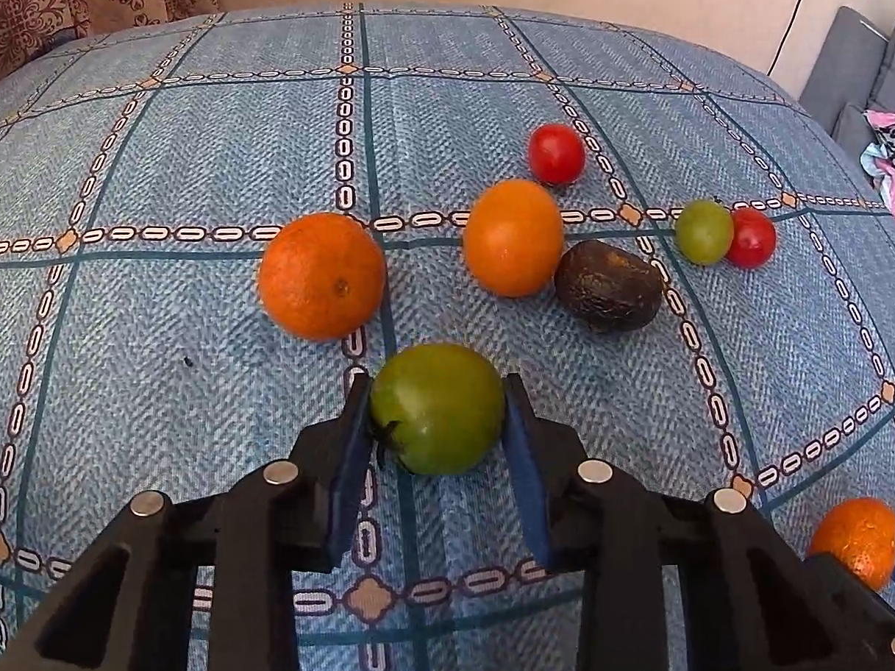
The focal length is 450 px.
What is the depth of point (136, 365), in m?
0.123
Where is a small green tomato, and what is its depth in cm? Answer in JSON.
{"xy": [703, 231], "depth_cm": 16.7}
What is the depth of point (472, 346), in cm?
14.6
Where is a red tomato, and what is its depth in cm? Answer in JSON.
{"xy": [752, 237], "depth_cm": 16.9}
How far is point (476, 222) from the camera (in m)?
0.147
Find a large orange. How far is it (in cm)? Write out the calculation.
Pixel: (321, 275)
Edges: (269, 316), (373, 239)
Apparent span = √((373 − 269)² + (316 − 239)²) = 129 px
Physical span ≈ 3.8 cm
Distance = focal length × physical span / apparent span = 450 × 3.8 / 129 = 13.3 cm
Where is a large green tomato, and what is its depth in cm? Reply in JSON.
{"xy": [436, 407], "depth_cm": 10.0}
